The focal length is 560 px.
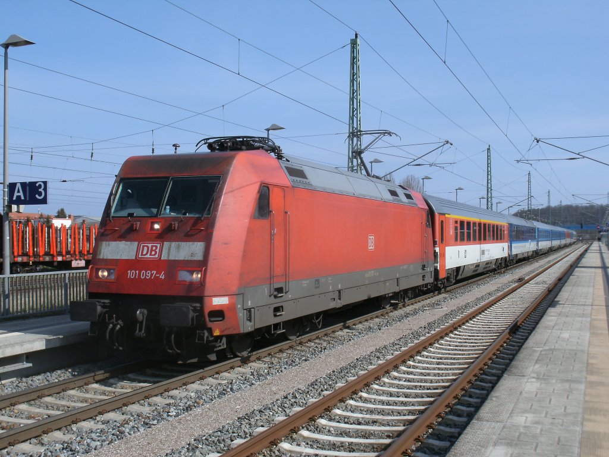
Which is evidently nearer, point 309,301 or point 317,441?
point 317,441

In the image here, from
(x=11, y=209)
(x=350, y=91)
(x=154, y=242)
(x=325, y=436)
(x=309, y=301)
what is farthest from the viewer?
(x=350, y=91)

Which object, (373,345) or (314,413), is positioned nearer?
(314,413)

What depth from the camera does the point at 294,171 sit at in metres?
10.1

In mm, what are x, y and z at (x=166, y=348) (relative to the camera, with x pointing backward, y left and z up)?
(-8172, 1999, -1749)

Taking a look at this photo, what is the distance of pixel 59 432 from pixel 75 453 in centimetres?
76

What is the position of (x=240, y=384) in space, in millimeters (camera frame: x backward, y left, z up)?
(-7980, 907, -2205)

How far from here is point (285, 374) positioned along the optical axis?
27.8ft

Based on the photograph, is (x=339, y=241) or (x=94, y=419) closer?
(x=94, y=419)

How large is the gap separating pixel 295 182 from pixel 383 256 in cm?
480

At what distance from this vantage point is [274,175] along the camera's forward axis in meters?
9.28

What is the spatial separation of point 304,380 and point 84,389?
306 centimetres

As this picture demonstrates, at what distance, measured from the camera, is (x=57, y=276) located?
40.7 ft

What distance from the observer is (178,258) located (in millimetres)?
8133

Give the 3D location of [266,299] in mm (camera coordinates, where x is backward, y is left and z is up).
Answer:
(-8898, 607, -1114)

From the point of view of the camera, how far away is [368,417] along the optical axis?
6500 millimetres

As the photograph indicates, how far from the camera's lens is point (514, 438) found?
5.18 m

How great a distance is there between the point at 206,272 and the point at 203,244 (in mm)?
419

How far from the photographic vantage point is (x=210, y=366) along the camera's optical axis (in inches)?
340

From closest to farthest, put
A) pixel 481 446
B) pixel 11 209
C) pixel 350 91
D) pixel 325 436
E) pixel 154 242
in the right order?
pixel 481 446 < pixel 325 436 < pixel 154 242 < pixel 11 209 < pixel 350 91

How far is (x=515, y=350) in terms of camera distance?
33.6 feet

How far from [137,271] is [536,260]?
4197cm

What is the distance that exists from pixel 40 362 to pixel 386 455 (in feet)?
20.5
